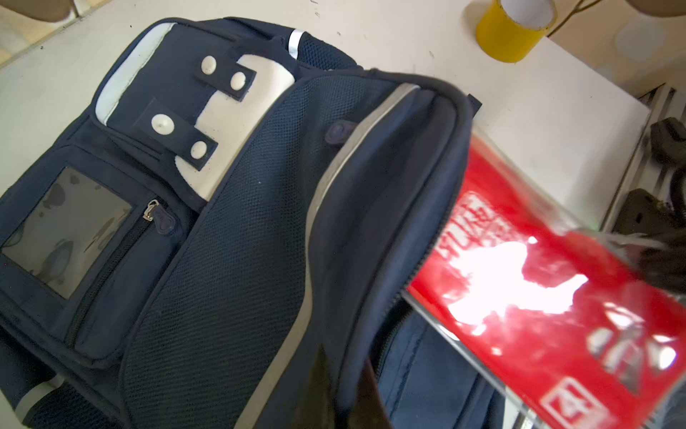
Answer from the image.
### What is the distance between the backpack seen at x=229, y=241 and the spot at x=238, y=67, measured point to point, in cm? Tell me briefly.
approx 13.1 centimeters

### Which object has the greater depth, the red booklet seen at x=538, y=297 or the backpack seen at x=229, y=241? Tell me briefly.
Probably the backpack.

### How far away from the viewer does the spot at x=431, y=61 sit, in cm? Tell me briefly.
35.5 centimeters.

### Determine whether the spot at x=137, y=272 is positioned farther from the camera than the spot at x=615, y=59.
No

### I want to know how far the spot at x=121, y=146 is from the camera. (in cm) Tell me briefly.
Around 19.2 centimeters.

